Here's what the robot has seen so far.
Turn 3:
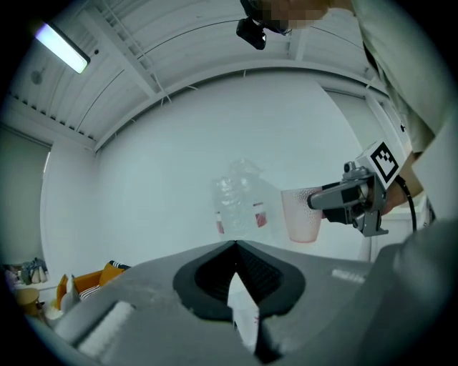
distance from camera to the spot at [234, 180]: 18.3 inches
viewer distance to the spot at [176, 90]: 38.4 inches
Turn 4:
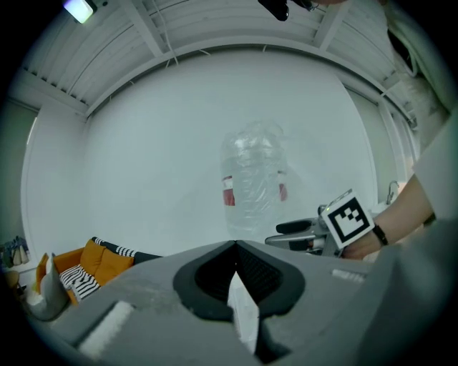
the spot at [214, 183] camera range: 25.8 inches
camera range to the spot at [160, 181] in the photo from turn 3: 35.6 inches
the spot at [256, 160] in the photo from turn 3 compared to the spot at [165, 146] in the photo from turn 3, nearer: The spot at [256, 160] in the photo from turn 3
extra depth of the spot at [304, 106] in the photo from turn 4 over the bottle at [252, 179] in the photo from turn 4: 12.3 inches
